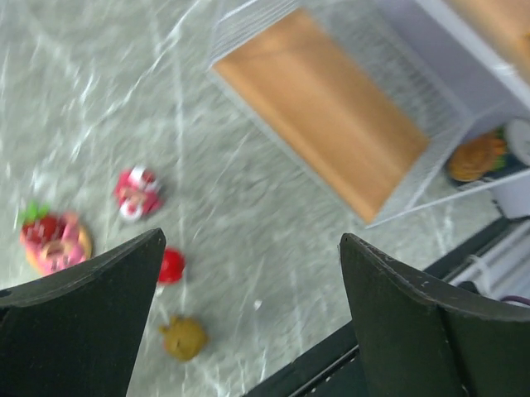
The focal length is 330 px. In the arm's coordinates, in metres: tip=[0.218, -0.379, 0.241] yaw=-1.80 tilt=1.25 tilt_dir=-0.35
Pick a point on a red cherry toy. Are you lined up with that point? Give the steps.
Red cherry toy: pixel (174, 262)
Spot straight below the gripper: (188, 282)
Error right in the image ≈ -0.020 m
Error up in the image ≈ 0.013 m
Image right, in the arm's axes = (cos(yaw), sin(yaw)) = (cos(-1.80), sin(-1.80)) = (-0.227, -0.974)
Image up, in the arm's axes = (-sin(yaw), cos(yaw)) = (0.974, -0.227)
Move = error right * image right + error up * image up = -0.020 * (-0.227, -0.974) + 0.013 * (0.974, -0.227) = (0.017, 0.017) m
New position = tip + move = (0.218, -0.379) + (0.017, 0.017) = (0.235, -0.362) m
Distance to move = sqrt(0.017^2 + 0.017^2) = 0.024 m
Lined up (within 0.02 m)? 0.024 >= 0.02, so no
